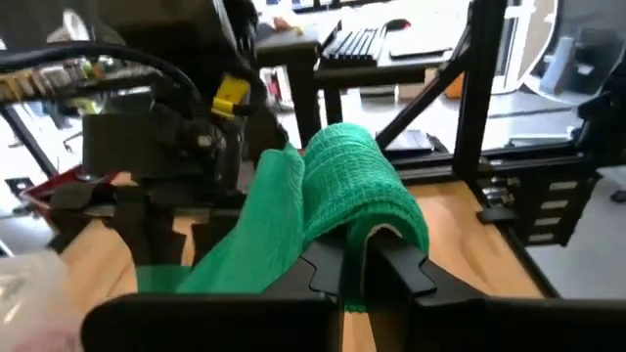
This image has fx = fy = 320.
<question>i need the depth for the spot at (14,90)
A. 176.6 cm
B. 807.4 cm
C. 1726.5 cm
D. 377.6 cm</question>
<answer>A</answer>
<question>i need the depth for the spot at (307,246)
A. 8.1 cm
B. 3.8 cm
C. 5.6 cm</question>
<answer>A</answer>
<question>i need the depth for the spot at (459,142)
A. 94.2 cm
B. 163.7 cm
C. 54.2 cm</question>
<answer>C</answer>
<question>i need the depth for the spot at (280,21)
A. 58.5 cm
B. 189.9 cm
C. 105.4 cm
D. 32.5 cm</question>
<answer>C</answer>
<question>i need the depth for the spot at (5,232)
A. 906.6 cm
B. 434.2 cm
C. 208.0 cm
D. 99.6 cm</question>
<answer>C</answer>
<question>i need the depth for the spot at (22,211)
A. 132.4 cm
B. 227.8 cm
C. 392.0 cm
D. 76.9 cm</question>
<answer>B</answer>
